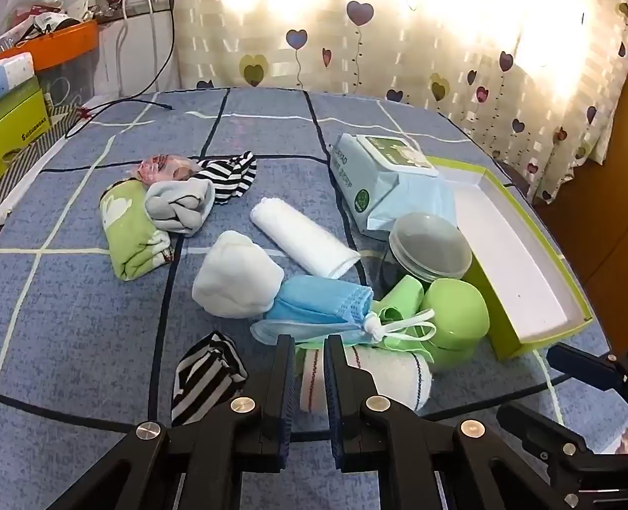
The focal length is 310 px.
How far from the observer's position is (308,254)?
257mm

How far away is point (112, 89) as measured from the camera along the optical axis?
0.586m

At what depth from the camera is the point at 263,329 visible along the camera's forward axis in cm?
19.9

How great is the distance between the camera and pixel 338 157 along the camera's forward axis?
1.155 ft

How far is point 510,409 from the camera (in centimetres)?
12.0

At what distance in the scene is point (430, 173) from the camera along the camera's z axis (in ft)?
0.919

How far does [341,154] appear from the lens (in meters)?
0.347

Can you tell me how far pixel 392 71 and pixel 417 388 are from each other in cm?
72.0

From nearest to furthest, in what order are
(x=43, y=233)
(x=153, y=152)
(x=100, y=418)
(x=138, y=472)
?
(x=138, y=472)
(x=100, y=418)
(x=43, y=233)
(x=153, y=152)

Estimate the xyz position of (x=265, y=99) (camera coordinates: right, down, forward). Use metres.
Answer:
(-0.092, -0.300, 0.535)

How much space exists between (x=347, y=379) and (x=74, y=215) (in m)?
0.343

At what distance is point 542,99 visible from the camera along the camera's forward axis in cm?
67.3

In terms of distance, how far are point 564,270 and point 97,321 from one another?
1.600 feet

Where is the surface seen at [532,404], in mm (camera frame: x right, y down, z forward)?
(194, 128, 197)

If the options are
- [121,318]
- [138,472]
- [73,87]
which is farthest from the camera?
[73,87]

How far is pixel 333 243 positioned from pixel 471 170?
296 mm

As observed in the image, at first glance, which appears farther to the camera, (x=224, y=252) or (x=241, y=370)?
(x=224, y=252)

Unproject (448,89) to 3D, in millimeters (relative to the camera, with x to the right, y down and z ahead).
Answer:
(357, -439, 672)

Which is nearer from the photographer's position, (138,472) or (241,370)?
(138,472)

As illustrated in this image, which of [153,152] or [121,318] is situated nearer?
[121,318]

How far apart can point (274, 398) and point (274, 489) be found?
0.117 meters

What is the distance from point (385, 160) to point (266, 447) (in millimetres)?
268

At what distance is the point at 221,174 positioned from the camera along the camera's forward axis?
300 mm
